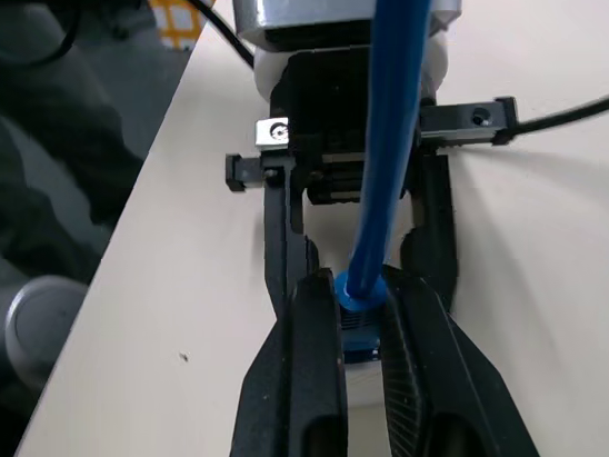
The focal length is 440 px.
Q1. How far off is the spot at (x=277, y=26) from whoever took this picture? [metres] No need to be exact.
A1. Approximately 0.08 metres.

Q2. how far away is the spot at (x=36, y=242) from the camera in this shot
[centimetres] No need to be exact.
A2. Approximately 80 centimetres.

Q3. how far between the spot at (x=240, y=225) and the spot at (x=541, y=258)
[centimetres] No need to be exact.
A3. Approximately 12 centimetres.

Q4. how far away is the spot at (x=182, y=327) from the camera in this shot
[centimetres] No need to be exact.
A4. Approximately 16 centimetres.

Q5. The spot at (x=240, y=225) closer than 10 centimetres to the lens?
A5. No.

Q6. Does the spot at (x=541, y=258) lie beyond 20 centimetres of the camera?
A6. No.

